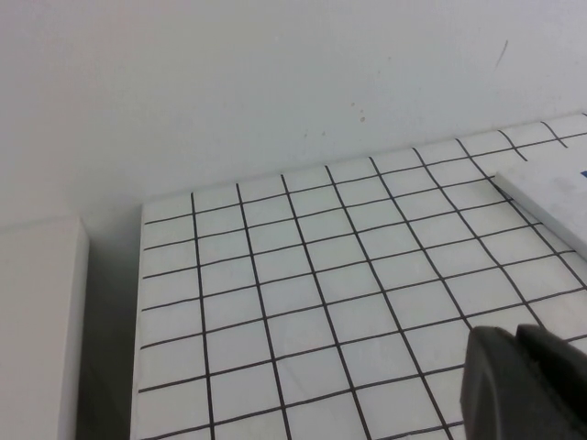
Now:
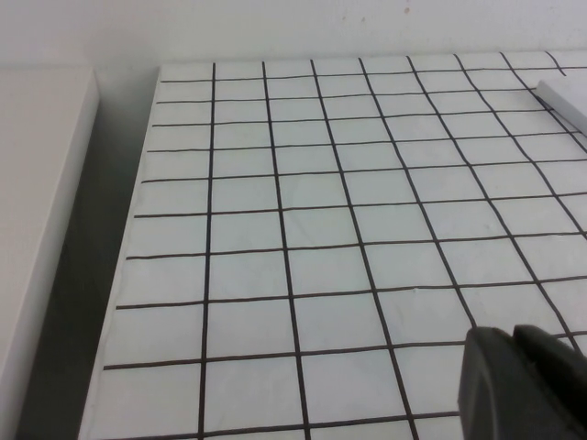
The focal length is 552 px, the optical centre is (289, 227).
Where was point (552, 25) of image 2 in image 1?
[501, 107]
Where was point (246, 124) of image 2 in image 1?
[230, 261]
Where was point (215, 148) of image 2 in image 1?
[204, 294]
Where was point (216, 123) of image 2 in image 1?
[202, 264]
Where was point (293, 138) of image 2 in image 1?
[276, 271]
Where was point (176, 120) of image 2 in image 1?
[164, 267]
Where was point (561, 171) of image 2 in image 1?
[528, 274]
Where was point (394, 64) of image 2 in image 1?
[359, 168]
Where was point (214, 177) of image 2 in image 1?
[207, 330]
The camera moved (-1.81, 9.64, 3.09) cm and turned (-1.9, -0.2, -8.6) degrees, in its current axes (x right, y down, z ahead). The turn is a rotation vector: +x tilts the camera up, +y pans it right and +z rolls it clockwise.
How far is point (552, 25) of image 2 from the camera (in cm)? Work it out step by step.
In image 1: (501, 107)
Lens distortion: small
Without the rotation = (501, 107) rotated by (1.9, 0.2, 8.6) degrees = (522, 121)
Parallax in y = 121 - 25 = 96 px
Pixels from centre = 121 - 227 = -106 px
Depth = (focal length * move down - pixels from centre * move ahead) / parallax = (552 * 9.64 - (-106) * 3.09) / 96 = (5321.28 - (-327.54)) / 96 = 5648.82 / 96 = 58.8 cm
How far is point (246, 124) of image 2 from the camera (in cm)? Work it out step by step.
In image 1: (230, 261)
Lens distortion: small
Without the rotation = (230, 261) rotated by (1.9, 0.2, 8.6) degrees = (229, 234)
Parallax in y = 234 - 124 = 110 px
Pixels from centre = 234 - 227 = 7 px
Depth = (focal length * move down - pixels from centre * move ahead) / parallax = (552 * 9.64 - 7 * 3.09) / 110 = (5321.28 - 21.63) / 110 = 5299.65 / 110 = 48.2 cm
